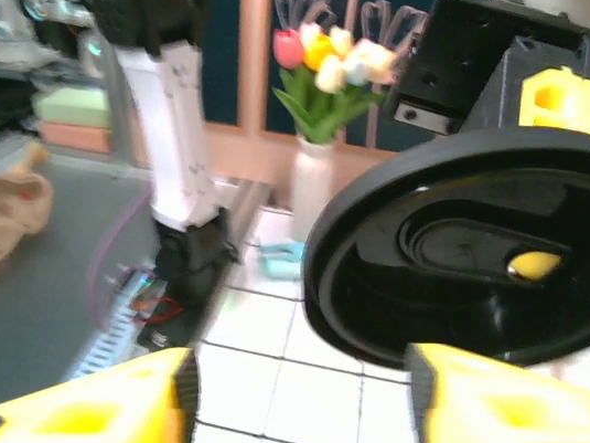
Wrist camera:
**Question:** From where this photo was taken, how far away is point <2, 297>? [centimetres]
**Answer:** 57.8 cm

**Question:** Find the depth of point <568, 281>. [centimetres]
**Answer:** 12.0 cm

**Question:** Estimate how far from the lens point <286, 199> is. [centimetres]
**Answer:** 86.8 cm

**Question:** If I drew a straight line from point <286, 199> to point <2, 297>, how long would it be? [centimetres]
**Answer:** 49.4 cm

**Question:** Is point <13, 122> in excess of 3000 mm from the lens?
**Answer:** No

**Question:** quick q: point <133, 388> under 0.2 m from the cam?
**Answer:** Yes

